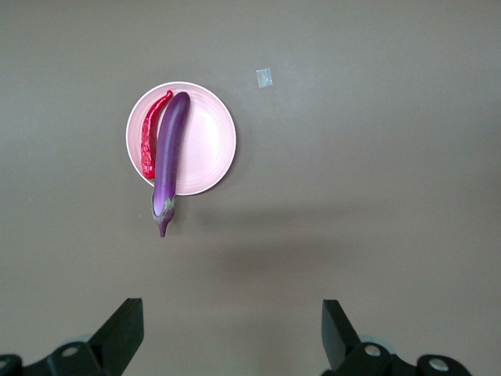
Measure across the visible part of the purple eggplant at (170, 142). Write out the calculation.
Real size: about 22.9 cm
Edges: (158, 226), (178, 93)
Apparent size = sqrt((178 - 158)^2 + (226 - 93)^2) = 134 px
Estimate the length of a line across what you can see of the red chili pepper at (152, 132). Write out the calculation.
Real size: about 13.9 cm
Edges: (143, 174), (160, 98)
Apparent size = sqrt((160 - 143)^2 + (174 - 98)^2) = 78 px
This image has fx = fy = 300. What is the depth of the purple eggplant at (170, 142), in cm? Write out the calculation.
Distance = focal length * real size / apparent size = 300 * 22.9 / 134 = 51.3 cm
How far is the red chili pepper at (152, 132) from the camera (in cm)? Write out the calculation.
Distance = focal length * real size / apparent size = 300 * 13.9 / 78 = 53.5 cm
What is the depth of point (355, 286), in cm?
57.8
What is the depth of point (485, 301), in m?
0.566
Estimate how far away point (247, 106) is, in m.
0.540
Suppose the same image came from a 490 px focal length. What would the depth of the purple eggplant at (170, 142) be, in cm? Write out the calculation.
Distance = focal length * real size / apparent size = 490 * 22.9 / 134 = 83.7 cm
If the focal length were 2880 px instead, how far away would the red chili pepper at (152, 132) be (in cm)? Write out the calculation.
Distance = focal length * real size / apparent size = 2880 * 13.9 / 78 = 513.2 cm
